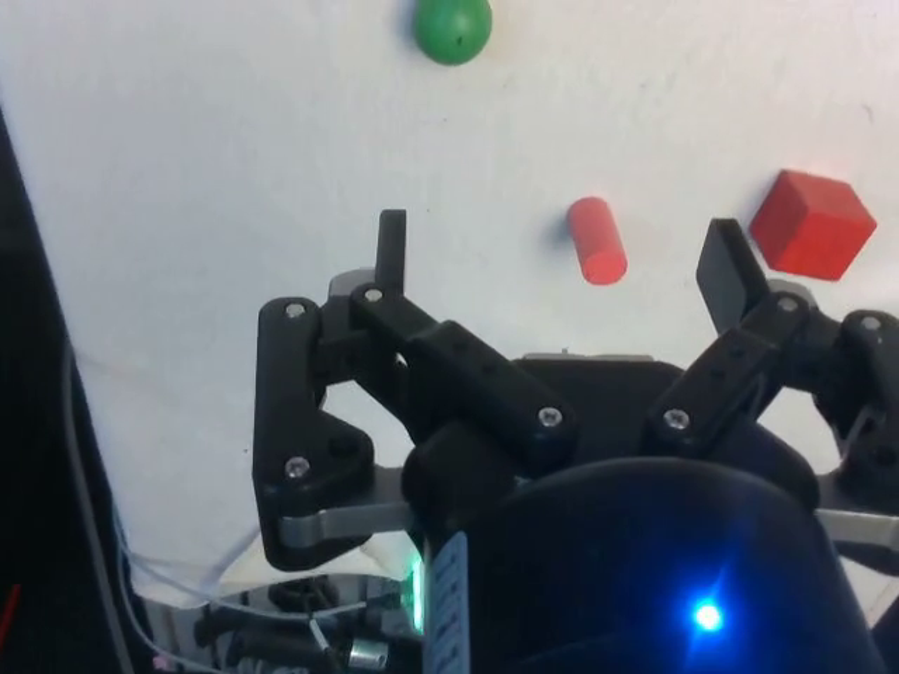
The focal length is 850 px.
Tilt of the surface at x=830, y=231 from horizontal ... 2°
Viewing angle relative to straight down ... 41°
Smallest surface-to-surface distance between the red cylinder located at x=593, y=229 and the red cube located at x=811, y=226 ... 9.7 centimeters
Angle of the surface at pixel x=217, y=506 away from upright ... 90°
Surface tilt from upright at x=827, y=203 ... 3°
